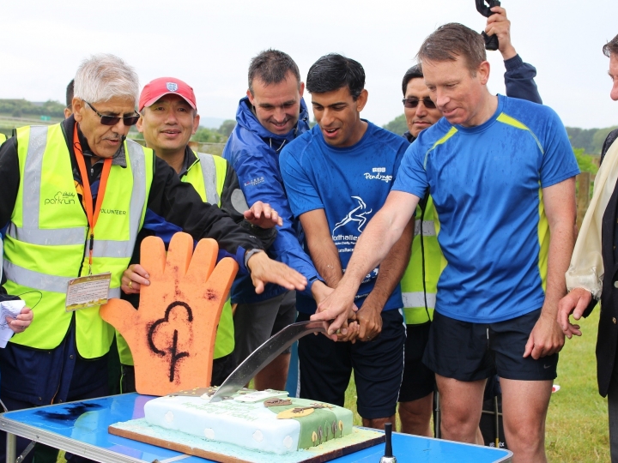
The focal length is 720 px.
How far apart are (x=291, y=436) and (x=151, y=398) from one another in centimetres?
115

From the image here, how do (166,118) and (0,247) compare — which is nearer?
(0,247)

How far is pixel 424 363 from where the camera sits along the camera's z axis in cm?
358

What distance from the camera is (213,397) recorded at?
280 cm

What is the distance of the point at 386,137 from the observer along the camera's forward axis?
3.94 metres

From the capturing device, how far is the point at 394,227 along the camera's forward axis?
11.5 ft

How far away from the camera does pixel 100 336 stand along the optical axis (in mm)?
3458

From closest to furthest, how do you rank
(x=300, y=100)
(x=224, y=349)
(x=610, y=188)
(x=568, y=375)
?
(x=610, y=188) < (x=224, y=349) < (x=300, y=100) < (x=568, y=375)

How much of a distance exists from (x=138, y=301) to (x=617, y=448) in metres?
2.41

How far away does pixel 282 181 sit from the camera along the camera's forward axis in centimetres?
404

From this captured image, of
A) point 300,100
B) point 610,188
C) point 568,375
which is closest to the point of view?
point 610,188

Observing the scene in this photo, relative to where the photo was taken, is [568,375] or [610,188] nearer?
[610,188]

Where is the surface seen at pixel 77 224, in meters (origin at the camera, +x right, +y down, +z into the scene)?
(-1.08, -0.03, 3.37)

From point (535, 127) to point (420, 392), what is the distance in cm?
174

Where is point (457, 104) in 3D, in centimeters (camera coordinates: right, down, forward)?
(69, -59, 330)

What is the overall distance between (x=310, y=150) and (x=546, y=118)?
124cm

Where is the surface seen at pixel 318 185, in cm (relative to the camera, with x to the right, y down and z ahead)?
(5, -25, 383)

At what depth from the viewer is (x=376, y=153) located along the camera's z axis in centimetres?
387

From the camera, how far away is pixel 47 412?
9.90 ft

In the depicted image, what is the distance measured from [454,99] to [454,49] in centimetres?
23

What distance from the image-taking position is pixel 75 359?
3.36 meters

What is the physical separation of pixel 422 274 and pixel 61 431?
208 centimetres

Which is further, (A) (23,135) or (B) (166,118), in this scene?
(B) (166,118)
